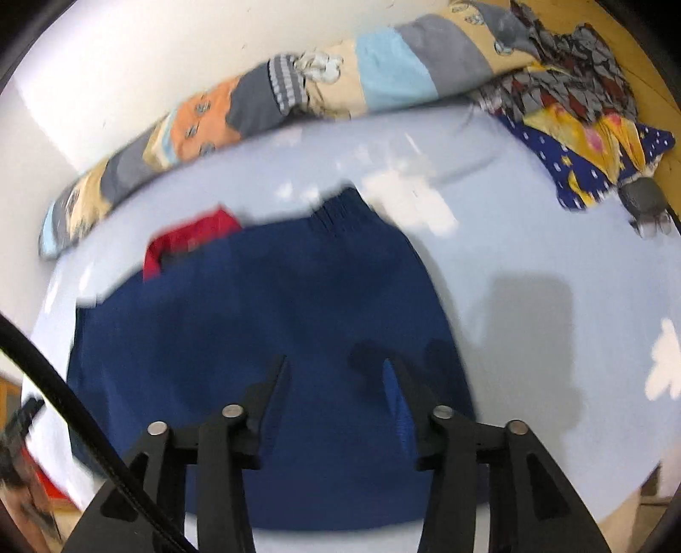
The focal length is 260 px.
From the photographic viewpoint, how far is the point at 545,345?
0.175m

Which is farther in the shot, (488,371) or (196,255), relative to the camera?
(196,255)

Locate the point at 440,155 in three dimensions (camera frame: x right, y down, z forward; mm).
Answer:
(154, -204, 326)

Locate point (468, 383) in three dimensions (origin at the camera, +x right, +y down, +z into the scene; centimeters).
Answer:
(10.4, 7.1, 18.0)

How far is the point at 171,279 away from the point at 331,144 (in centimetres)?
33.8

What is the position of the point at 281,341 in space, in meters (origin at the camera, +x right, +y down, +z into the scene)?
(-0.050, 0.043, 0.230)

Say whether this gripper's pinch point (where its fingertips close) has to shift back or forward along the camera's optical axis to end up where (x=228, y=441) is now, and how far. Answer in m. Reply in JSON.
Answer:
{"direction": "back", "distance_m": 0.067}

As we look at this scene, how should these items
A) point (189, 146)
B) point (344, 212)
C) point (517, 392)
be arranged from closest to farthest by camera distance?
point (517, 392)
point (344, 212)
point (189, 146)

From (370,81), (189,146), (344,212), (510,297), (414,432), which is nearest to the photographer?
(414,432)

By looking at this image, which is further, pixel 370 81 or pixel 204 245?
pixel 370 81

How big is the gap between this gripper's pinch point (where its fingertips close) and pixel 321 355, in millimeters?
87

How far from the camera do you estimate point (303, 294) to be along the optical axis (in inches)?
9.54

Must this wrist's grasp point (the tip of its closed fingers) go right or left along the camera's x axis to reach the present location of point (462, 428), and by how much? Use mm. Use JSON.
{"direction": "right", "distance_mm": 37}

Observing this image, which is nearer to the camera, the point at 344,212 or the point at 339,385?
the point at 339,385

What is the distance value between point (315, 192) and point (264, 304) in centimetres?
18.2

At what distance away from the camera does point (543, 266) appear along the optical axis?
0.211 metres

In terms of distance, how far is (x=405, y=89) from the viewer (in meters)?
0.372

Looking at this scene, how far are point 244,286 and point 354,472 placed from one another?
0.208 meters

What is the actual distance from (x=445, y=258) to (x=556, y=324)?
0.132 m

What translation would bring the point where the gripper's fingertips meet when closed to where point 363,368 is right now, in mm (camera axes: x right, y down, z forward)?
(20, 23, 70)

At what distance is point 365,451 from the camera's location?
0.548 ft

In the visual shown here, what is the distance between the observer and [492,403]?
167 mm

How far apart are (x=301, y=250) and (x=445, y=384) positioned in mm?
185

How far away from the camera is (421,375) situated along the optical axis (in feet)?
0.595

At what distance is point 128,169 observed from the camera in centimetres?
47.9

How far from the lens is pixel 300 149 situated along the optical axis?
42.3 cm
